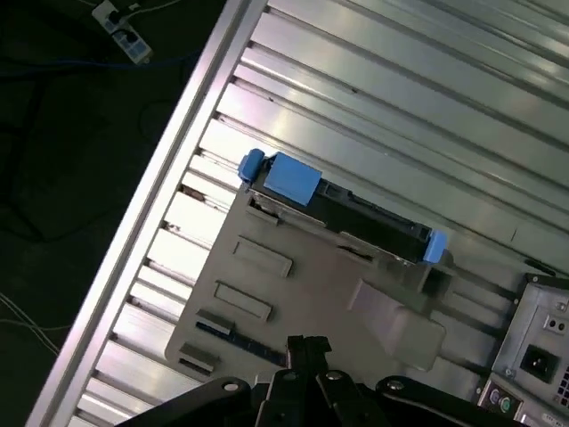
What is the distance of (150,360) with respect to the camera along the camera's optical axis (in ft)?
1.11

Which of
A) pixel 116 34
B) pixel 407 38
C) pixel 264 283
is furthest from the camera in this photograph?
pixel 116 34

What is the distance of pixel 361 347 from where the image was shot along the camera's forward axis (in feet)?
1.10

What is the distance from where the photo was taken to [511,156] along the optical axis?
0.35 m

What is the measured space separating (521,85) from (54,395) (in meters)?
0.56

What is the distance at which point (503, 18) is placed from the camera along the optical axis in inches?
14.08

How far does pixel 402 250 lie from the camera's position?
19.2 cm

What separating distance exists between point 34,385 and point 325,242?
1320 millimetres

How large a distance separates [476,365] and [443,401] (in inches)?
11.61

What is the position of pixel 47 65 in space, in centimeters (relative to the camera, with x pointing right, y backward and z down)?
(-71.6, -105.7, -44.7)

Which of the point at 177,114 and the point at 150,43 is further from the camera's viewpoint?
the point at 150,43

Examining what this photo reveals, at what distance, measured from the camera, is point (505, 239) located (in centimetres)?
34.8

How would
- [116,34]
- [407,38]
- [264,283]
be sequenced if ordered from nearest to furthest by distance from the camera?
[264,283]
[407,38]
[116,34]

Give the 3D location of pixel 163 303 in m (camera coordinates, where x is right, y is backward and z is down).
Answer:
(-0.118, -0.343, 0.088)

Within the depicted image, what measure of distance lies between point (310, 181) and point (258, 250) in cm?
15.4

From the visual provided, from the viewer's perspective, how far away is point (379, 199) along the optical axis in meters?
0.35

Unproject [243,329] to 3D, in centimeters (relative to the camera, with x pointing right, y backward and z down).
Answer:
(-3.9, -33.4, 11.0)

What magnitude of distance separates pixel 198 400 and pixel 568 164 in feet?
1.35

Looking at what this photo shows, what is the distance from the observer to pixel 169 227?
35.2cm

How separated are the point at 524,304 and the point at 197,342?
1.033 ft

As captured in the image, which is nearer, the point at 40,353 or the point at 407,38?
the point at 407,38

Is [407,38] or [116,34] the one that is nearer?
[407,38]

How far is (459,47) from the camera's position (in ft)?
1.17
